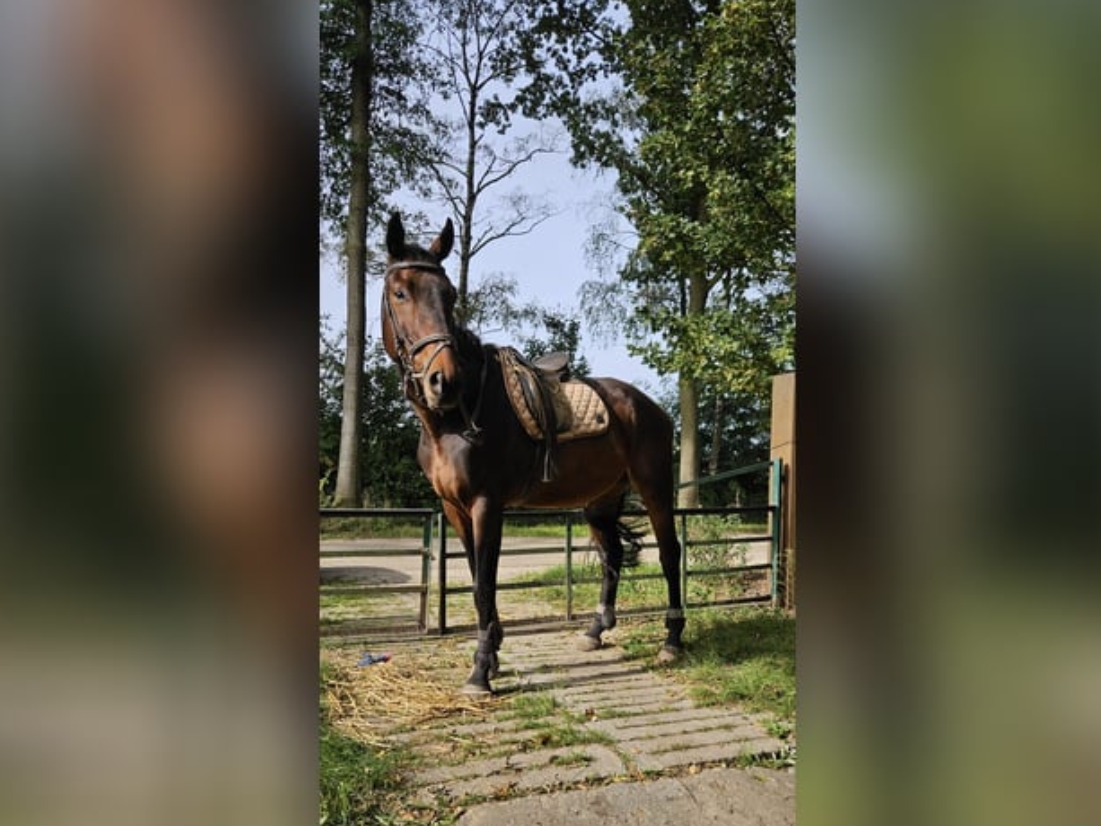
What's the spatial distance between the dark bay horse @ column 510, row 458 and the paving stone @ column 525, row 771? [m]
It's about 1.73 metres.

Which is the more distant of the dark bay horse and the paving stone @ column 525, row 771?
The dark bay horse is further.

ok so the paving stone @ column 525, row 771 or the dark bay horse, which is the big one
The dark bay horse, by longest dimension.

